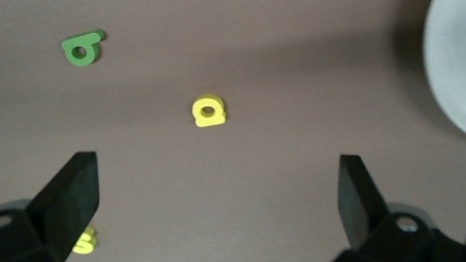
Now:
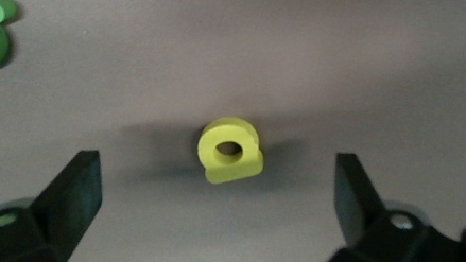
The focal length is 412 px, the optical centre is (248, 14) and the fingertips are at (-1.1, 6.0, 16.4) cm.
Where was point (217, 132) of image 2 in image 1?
[202, 101]
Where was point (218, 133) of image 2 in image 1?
[203, 102]
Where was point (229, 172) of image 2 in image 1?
[208, 121]
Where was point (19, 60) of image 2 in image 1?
[104, 59]
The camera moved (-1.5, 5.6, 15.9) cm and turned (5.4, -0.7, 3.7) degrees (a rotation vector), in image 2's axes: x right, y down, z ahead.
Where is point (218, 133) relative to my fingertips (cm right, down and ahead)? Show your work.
Match in image 1: (203, 102)
Lens distortion: small
With the camera's turn undone = (203, 102) rotated by (-5.4, 0.7, -3.7) degrees = (214, 146)
Disparity in y = 146 - 133 = 13 px
Pixels from centre = 146 - 14 = 132 px
Depth = (focal length * move down - pixels from centre * move ahead) / disparity = (412 * 5.6 - 132 * 15.9) / 13 = (2307.2 - 2098.8) / 13 = 208.4 / 13 = 16.0 cm
Right of the camera = (x - centre x) * depth / focal length = (218 - 248) * 16.0 / 412 = -1.2 cm
Down from the camera = (y - centre y) * depth / focal length = (133 - 14) * 16.0 / 412 = 4.6 cm
Offset = (right, down, depth) - fingertips = (-1.2, 4.6, 16.0) - (-1.1, 6.0, 16.4) = (-0.1, -1.4, -0.4) cm
If I closed now, would that point be between the fingertips? maybe
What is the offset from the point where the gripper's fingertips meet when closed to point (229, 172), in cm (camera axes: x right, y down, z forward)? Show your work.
Match in image 1: (208, 121)
Lens distortion: small
With the camera's turn undone = (208, 121) rotated by (-5.4, 0.7, -3.7) degrees = (220, 166)
Disparity in x = 220 - 229 = -9 px, too small to triangulate
Depth ≈ 16.7 cm
Right of the camera = (x - centre x) * depth / focal length = (229 - 248) * 16.7 / 412 = -0.8 cm
Down from the camera = (y - centre y) * depth / focal length = (172 - 14) * 16.7 / 412 = 6.4 cm
Offset = (right, down, depth) - fingertips = (-0.8, 6.4, 16.7) - (-1.1, 6.0, 16.4) = (0.3, 0.4, 0.3) cm
If I closed now, would that point be between the fingertips? yes
